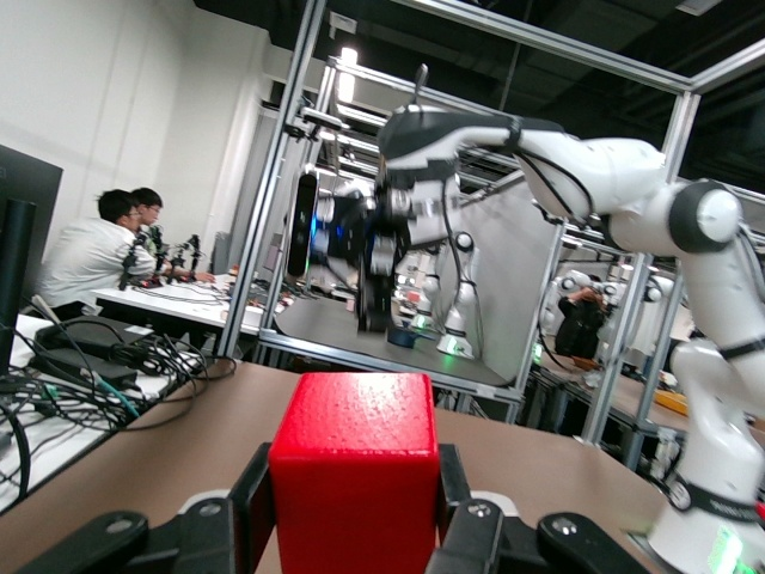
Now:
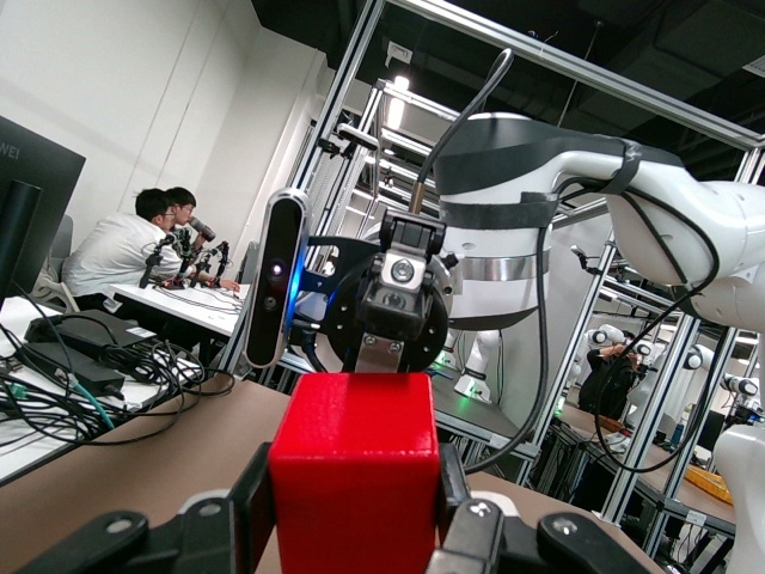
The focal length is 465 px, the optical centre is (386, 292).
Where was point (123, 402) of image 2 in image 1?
[141, 393]
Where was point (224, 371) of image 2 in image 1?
[223, 356]
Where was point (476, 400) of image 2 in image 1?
[459, 356]
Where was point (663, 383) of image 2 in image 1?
[625, 318]
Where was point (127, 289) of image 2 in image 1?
[108, 293]
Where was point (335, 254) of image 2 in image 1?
moved
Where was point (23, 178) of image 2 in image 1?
[16, 196]
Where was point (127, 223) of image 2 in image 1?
[92, 227]
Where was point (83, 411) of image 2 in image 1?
[110, 404]
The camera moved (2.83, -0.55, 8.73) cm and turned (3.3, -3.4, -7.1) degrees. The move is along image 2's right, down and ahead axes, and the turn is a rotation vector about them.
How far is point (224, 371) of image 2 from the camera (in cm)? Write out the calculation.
In image 1: (223, 356)
Lens distortion: small
Corrected for the turn = (223, 356) rotated by (-3.3, 3.4, 7.1) degrees = (244, 363)
Disparity in x = 244 - 224 = 20 px
Pixels from centre = 244 - 386 = -142 px
Depth = (focal length · move right - pixels from centre · move ahead) / disparity = (465 · 2.83 - (-142) · 8.73) / 20 = (1315.95 - (-1239.66)) / 20 = 2555.61 / 20 = 127.8 cm
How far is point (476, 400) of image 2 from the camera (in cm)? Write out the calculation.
In image 1: (459, 356)
Lens distortion: small
Corrected for the turn = (459, 356) rotated by (-3.3, 3.4, 7.1) degrees = (478, 395)
Disparity in y = 395 - 400 = -5 px, too small to triangulate
Depth ≈ 253.4 cm
